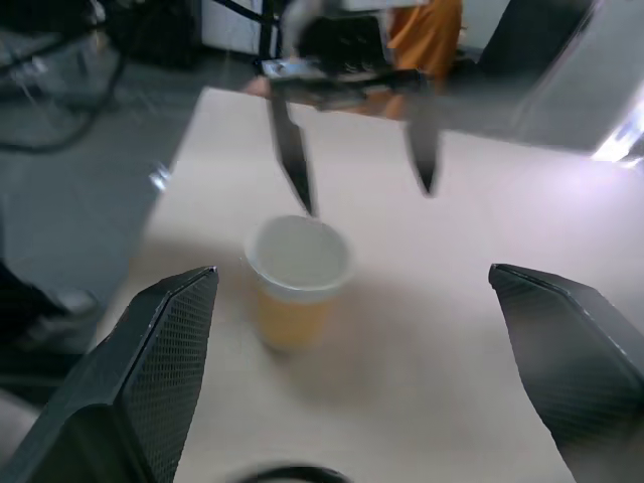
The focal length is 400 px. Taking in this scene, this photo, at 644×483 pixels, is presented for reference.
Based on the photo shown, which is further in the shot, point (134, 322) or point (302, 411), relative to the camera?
point (302, 411)

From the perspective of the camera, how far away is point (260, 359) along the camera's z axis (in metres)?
0.298

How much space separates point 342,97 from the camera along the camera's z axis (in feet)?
0.772

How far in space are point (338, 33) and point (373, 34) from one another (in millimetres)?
19

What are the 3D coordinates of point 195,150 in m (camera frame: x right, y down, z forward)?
(-0.150, -0.113, 0.492)

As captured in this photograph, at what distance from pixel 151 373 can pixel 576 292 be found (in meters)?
0.078

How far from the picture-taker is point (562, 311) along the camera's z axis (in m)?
0.074

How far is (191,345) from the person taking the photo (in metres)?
0.083

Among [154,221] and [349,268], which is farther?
[154,221]

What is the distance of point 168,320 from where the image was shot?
72 mm

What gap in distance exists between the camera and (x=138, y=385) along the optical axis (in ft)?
0.198

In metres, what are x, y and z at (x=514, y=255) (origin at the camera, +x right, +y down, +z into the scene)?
(0.222, 0.016, 0.443)

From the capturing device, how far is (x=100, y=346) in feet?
0.213

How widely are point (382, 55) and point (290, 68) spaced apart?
5.1cm

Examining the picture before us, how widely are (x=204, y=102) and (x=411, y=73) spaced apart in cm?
42.4

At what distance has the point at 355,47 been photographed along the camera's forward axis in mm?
214

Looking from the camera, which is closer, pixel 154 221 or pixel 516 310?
pixel 516 310

